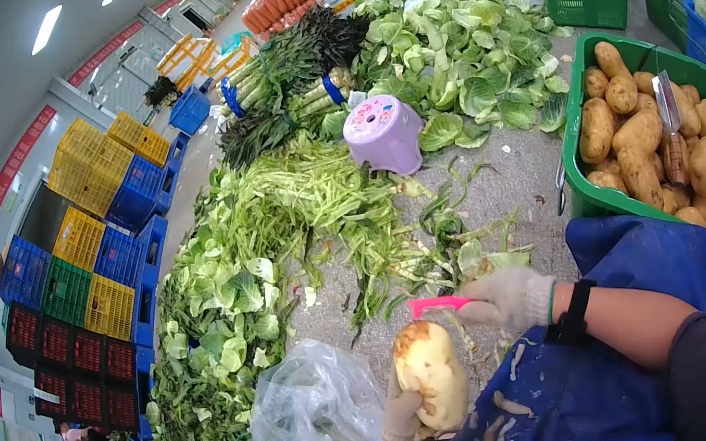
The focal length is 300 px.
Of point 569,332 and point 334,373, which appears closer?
point 569,332

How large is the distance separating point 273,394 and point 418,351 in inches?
27.29

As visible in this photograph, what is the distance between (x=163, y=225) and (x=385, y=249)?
2182 mm

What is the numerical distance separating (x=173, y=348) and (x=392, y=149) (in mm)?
1395

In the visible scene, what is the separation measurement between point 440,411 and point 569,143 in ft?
1.48

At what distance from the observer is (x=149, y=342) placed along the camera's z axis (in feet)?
5.42

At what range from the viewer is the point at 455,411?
288mm

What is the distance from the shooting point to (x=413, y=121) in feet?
3.14

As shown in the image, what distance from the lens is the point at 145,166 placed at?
2.48 m

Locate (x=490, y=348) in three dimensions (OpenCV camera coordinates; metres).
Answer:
(0.348, 0.325, 0.642)

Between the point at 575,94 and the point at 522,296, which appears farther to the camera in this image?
the point at 575,94

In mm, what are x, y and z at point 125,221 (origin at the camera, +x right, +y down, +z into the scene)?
(-2422, -16, 2449)

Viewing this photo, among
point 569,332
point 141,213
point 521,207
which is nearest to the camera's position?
point 569,332

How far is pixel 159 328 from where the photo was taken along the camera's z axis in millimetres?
1457

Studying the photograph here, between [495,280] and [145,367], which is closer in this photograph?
[495,280]

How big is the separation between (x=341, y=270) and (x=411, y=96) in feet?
2.27

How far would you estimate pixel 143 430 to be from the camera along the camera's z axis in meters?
1.16

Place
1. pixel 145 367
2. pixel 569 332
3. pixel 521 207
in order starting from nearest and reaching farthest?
1. pixel 569 332
2. pixel 521 207
3. pixel 145 367

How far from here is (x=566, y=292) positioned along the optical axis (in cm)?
26.5

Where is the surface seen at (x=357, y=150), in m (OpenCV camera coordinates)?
(0.016, -0.242, 0.999)

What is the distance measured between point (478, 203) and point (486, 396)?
0.58m

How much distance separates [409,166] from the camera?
1002mm

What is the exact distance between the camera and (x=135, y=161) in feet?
7.64
